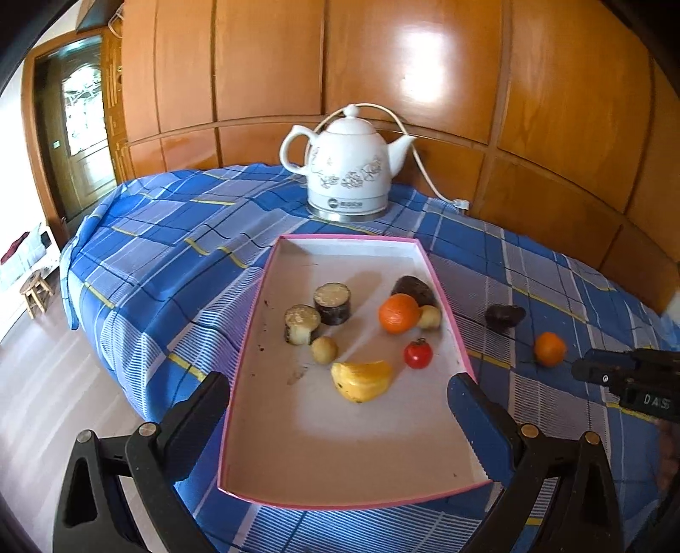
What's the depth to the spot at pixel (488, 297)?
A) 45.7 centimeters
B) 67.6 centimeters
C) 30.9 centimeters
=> C
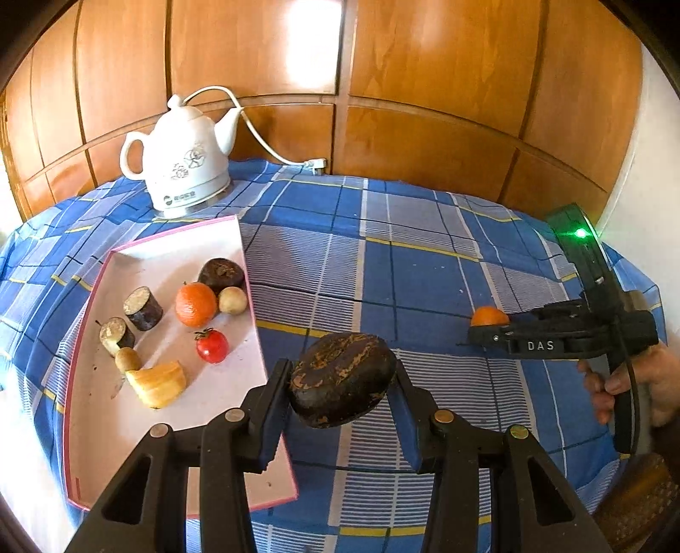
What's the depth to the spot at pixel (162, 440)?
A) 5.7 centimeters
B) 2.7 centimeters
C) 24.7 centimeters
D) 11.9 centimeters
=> A
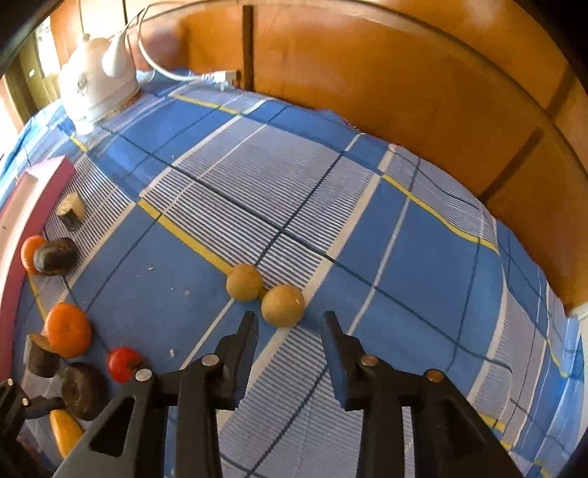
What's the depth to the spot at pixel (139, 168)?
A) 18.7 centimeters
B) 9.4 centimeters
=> A
